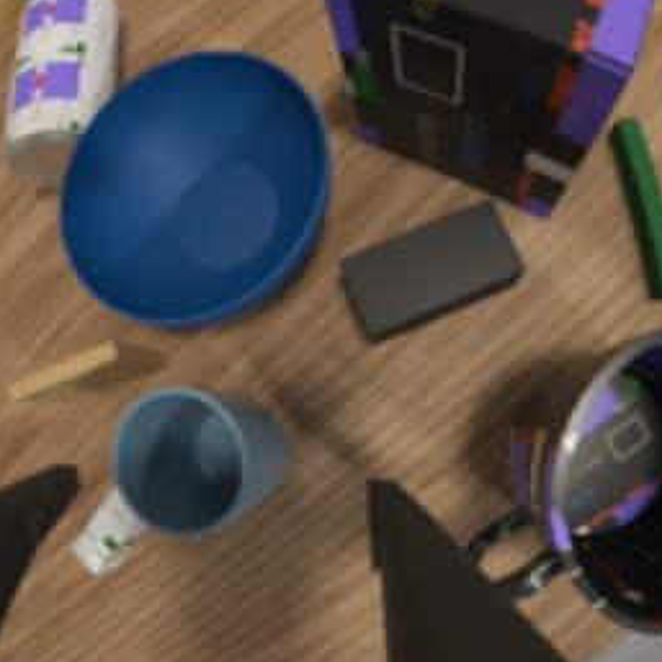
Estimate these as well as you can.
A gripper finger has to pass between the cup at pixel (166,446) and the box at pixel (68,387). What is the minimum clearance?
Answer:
1.2 inches
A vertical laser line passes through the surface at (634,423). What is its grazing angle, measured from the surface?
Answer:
90°
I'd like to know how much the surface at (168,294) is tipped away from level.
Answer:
49°
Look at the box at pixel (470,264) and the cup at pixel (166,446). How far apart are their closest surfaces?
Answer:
2.2 inches
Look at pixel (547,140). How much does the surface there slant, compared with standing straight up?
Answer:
0°
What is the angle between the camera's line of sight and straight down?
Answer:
12°
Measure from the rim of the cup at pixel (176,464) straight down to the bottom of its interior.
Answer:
2.7 inches
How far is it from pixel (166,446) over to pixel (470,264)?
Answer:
6.2 inches
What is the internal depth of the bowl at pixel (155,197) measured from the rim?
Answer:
2.2 inches
